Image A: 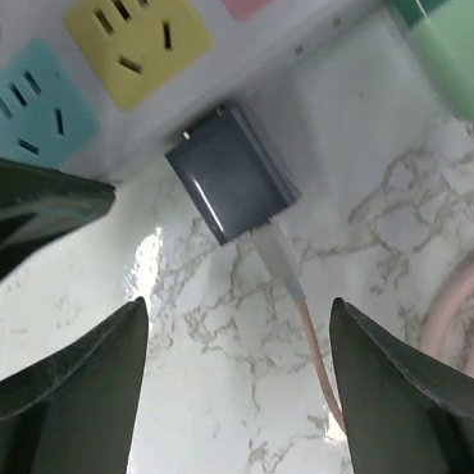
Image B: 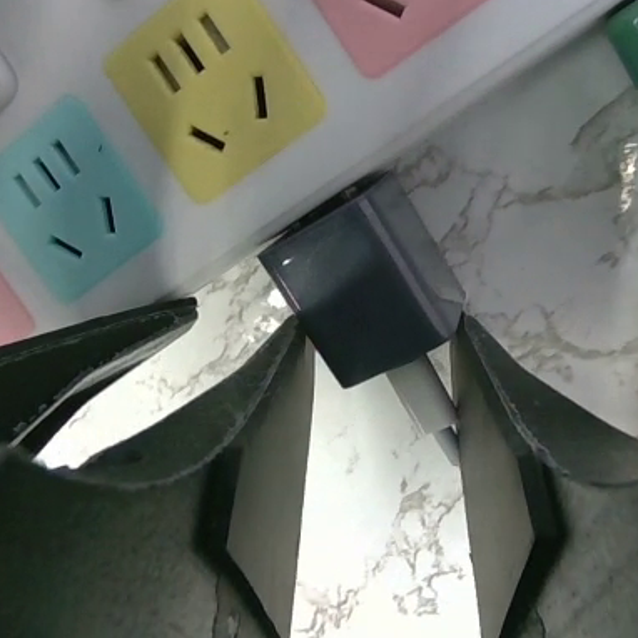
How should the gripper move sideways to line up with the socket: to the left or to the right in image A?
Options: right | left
left
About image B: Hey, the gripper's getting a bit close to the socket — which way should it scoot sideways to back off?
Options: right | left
right
